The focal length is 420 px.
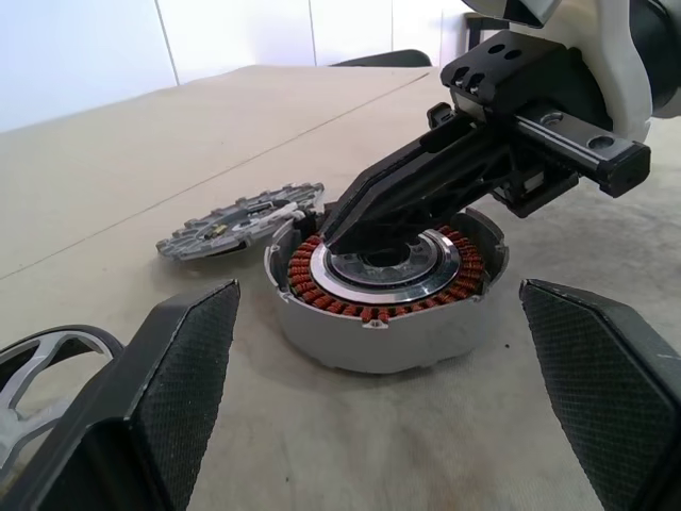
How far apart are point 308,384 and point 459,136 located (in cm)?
10.7

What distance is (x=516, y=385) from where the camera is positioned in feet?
0.437

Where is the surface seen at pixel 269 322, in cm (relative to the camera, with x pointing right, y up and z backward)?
(-2.9, -2.6, -17.1)

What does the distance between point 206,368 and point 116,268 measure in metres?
0.165

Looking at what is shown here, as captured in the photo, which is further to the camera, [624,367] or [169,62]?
[169,62]

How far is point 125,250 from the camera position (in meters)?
0.232

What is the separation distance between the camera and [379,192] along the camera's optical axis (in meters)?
0.154

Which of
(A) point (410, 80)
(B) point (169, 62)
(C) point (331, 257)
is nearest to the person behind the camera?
(C) point (331, 257)

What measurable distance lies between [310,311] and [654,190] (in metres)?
0.219

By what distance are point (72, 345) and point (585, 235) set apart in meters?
0.220

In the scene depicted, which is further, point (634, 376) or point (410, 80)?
point (410, 80)

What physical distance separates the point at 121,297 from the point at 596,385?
0.192 m

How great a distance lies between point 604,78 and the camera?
0.440 ft

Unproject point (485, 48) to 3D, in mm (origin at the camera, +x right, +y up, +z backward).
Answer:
(53, 76, -150)

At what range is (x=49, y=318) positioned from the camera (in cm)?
18.7

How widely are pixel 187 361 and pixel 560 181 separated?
0.480 feet

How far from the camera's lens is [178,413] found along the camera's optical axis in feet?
0.222

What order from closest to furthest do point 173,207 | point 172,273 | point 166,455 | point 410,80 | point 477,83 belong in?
point 166,455
point 477,83
point 172,273
point 173,207
point 410,80

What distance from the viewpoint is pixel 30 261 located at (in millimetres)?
232

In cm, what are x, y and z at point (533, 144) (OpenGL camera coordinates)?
(6.1, 3.6, -13.2)

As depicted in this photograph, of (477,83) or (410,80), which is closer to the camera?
(477,83)

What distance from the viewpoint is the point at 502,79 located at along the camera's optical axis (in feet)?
0.433

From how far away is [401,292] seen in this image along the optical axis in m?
0.148
